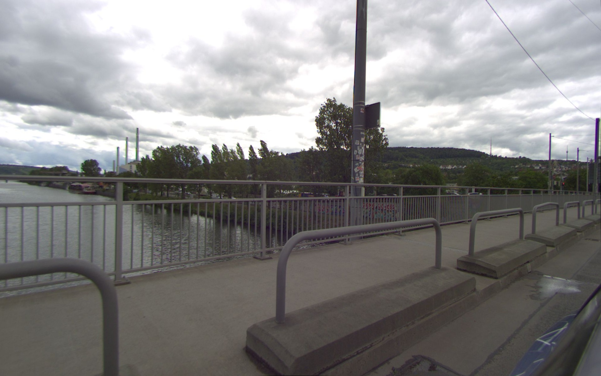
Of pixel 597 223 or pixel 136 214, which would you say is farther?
pixel 597 223

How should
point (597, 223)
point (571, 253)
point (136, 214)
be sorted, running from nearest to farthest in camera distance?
point (136, 214), point (571, 253), point (597, 223)

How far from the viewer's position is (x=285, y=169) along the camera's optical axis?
260ft

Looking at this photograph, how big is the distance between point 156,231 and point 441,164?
56224 mm

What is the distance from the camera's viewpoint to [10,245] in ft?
10.9

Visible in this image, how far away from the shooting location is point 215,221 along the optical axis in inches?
193

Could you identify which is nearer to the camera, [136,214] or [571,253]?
[136,214]

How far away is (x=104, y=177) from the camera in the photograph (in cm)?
389

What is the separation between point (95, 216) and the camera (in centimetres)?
385

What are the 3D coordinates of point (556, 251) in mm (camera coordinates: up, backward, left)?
(-1472, -7106, -5949)

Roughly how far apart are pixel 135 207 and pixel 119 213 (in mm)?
203

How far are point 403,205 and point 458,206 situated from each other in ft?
11.6

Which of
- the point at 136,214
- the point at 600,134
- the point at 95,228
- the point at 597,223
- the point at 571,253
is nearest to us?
the point at 95,228

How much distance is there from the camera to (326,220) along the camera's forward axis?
252 inches

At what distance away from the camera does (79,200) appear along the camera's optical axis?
147 inches

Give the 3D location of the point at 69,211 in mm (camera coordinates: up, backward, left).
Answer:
(-311, -3700, 2699)

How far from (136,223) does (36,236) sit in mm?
1025

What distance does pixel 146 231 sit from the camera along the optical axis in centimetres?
414

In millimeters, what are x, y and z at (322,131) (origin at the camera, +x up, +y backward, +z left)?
(10775, -65848, -5555)

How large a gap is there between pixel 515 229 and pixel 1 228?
1156 centimetres

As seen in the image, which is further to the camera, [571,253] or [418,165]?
[418,165]

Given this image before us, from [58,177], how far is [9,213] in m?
0.56

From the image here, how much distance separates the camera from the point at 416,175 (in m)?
52.7
